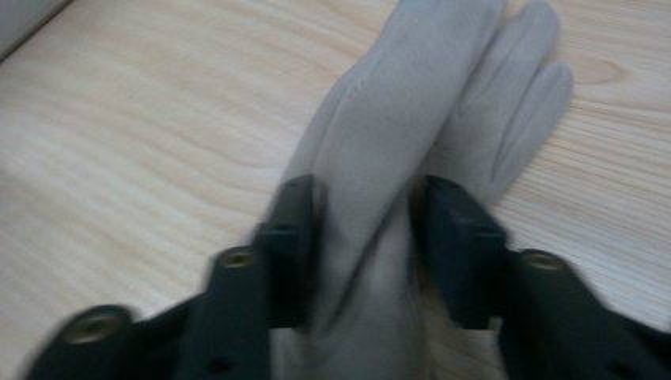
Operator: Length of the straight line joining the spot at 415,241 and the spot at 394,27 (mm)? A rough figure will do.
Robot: About 86mm.
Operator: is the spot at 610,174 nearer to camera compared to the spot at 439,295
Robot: No.
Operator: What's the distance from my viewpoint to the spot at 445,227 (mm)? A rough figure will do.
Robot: About 80mm.
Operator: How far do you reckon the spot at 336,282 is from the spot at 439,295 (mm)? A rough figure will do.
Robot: About 27mm.
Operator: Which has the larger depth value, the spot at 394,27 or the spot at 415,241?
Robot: The spot at 394,27.
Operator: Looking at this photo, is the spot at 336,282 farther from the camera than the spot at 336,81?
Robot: No.
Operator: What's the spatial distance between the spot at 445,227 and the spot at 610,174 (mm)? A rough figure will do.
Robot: About 75mm.
